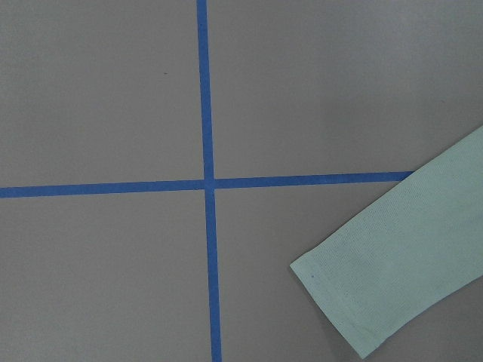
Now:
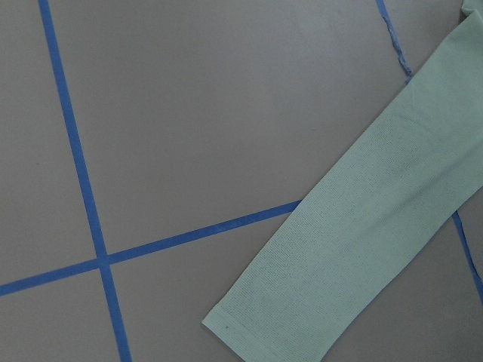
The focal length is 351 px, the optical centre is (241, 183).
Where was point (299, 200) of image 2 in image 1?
[411, 172]
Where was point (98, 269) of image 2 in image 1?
[203, 190]
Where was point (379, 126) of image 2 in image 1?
out of view
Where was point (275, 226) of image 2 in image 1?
[380, 191]
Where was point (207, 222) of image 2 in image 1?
[315, 170]
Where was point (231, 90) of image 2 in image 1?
[368, 40]
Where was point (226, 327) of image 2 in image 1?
[312, 276]
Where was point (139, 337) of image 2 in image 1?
[228, 264]
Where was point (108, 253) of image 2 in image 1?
[215, 177]
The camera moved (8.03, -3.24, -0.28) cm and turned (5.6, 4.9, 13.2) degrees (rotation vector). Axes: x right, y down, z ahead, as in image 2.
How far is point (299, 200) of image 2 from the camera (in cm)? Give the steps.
In image 1: (411, 172)
Lens distortion: small
Corrected for the turn = (411, 172) rotated by (-5.6, -4.9, -13.2) degrees = (372, 172)
Shift in x = 372 − 299 = 73 px
Pixels from centre = 372 − 241 = 131 px
Depth = (focal length × move right − pixels from centre × move ahead) ÷ shift = (351 × 8.03 − 131 × (-0.28)) ÷ 73 = (2818.53 − (-36.68)) ÷ 73 = 2855.21 ÷ 73 = 39.1 cm
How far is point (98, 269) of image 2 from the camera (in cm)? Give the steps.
In image 1: (203, 190)
Lens distortion: small
Corrected for the turn = (203, 190) rotated by (-5.6, -4.9, -13.2) degrees = (179, 237)
Shift in x = 179 − 98 = 81 px
Pixels from centre = 179 − 241 = -62 px
Depth = (focal length × move right − pixels from centre × move ahead) ÷ shift = (351 × 8.03 − (-62) × (-0.28)) ÷ 81 = (2818.53 − 17.36) ÷ 81 = 2801.17 ÷ 81 = 34.6 cm
